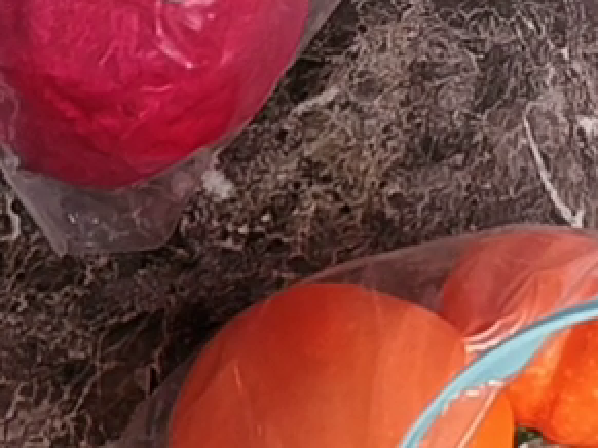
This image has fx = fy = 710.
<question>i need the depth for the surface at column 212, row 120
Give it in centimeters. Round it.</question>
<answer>about 12cm</answer>
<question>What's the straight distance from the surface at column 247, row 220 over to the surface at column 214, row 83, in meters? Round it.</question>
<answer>about 0.08m</answer>
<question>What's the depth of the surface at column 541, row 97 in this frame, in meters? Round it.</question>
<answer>about 0.25m</answer>
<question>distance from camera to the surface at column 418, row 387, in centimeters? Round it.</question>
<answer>about 12cm</answer>
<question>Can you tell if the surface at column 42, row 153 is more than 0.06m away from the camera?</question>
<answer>yes</answer>
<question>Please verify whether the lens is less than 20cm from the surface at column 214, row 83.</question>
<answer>yes</answer>
